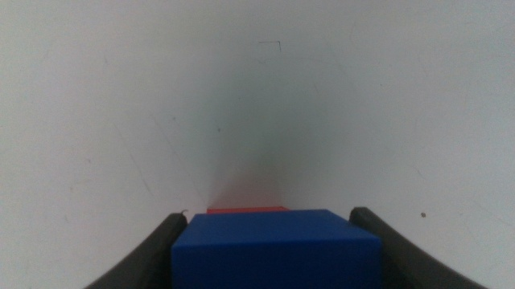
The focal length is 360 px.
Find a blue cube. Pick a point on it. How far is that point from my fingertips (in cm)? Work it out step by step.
Where the fingertips would meet: at (269, 239), depth: about 11.9 cm
Blue cube: at (294, 249), depth: about 9.6 cm
Ahead = object depth - fingertip depth = 9.6 - 11.9 = -2.3 cm
Right of the fingertips: about 0.6 cm
Down from the fingertips: about -0.4 cm
Total distance = sqrt(ahead^2 + right^2 + down^2) = sqrt((-2.3)^2 + 0.6^2 + (-0.4)^2) = 2.4 cm
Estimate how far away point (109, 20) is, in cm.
23.1
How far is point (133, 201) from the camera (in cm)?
22.3
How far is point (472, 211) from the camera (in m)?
0.25
